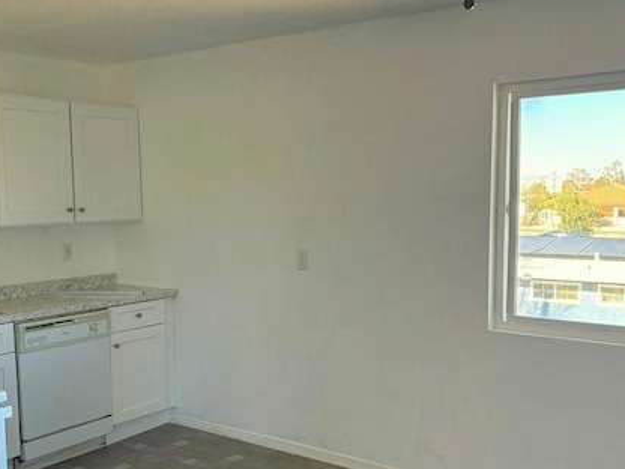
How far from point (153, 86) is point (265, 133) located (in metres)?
0.99

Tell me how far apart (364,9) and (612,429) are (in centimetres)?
221

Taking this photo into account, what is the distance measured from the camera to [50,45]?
13.5 feet

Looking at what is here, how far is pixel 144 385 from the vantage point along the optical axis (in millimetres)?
4382

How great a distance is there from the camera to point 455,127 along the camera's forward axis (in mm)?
3378

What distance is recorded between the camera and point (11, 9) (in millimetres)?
3282

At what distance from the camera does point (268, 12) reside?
135 inches

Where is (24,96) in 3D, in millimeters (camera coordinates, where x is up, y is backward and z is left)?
(789, -4053, 1655)

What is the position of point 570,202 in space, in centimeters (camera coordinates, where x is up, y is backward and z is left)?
(14, -318, -116)

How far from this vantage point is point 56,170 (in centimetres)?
419

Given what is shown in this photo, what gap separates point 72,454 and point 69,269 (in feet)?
4.04

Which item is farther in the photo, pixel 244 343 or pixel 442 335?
pixel 244 343

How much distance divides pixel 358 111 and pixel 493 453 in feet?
6.01

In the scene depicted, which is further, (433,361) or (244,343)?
(244,343)

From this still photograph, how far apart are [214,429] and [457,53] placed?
8.76ft

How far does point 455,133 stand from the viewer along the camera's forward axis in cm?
338

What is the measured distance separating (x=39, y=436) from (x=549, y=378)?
8.74 feet

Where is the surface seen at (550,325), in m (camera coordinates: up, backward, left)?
(-0.42, -3.24, -1.10)

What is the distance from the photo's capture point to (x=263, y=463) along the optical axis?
389 centimetres

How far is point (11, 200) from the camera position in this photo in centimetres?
396
